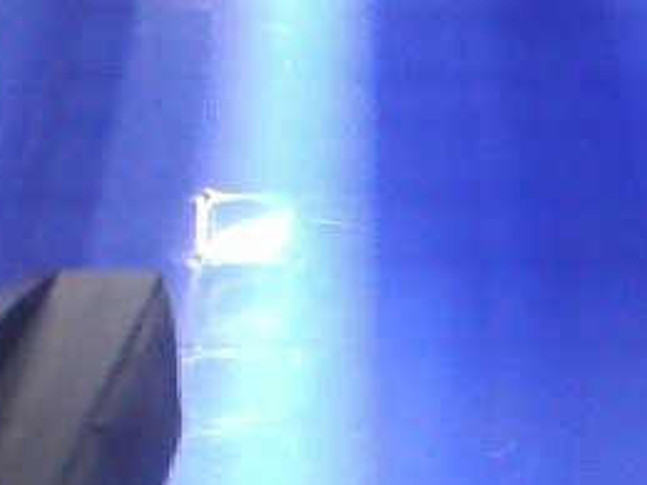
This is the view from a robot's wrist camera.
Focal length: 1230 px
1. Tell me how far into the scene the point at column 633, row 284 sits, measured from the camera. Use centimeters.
Approximately 41.9 centimeters.
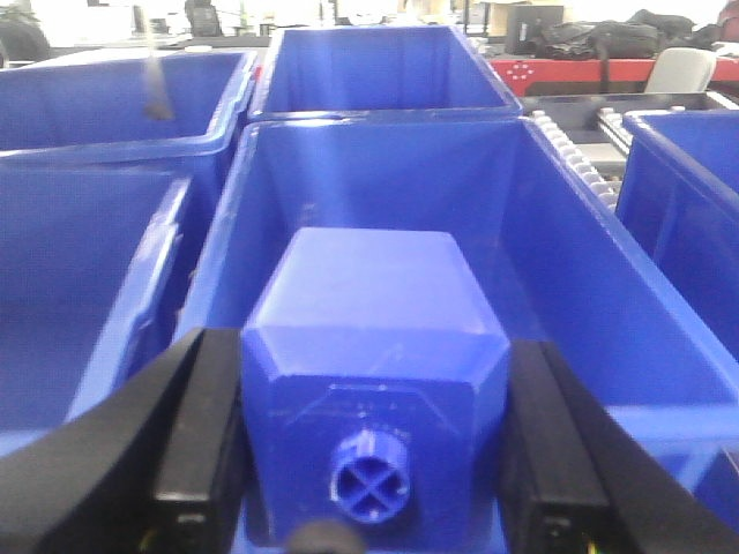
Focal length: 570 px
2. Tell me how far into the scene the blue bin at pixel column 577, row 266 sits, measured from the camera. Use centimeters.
Approximately 53.2 centimeters.
